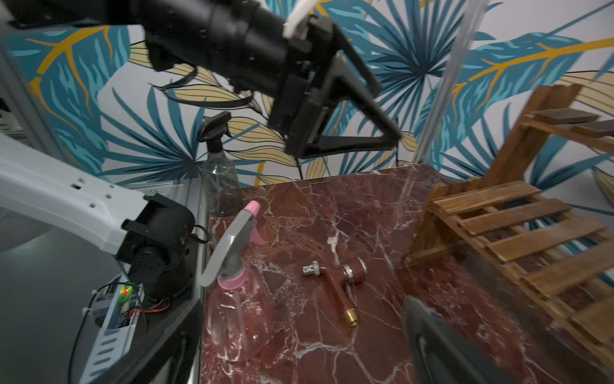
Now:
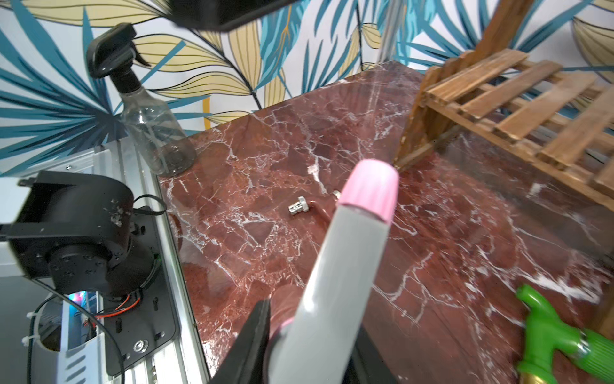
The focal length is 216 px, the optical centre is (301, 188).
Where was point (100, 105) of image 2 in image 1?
[190, 153]
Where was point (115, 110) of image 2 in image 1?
[197, 159]
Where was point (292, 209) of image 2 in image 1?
[305, 270]
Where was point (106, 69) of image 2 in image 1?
[207, 138]
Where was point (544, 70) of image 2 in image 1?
[549, 207]
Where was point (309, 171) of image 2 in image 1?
[328, 241]
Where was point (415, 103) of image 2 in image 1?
[425, 208]
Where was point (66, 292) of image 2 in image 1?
[133, 278]
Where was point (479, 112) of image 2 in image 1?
[475, 229]
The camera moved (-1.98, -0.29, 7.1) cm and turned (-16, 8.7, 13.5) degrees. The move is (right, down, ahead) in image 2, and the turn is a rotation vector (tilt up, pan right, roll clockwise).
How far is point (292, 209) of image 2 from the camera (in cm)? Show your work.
Match in image 1: (305, 270)
Lens distortion: small
Without the rotation = (305, 270) rotated by (16, -8.7, -13.5) degrees = (284, 207)
Parallax in x = 284 - 292 = -8 px, too small to triangulate
Depth by eye ~ 33.7 cm
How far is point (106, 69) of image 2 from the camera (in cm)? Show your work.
Match in image 1: (207, 138)
Lens distortion: small, but non-square pixels can throw off triangulation
Depth by eye ~ 26.9 cm
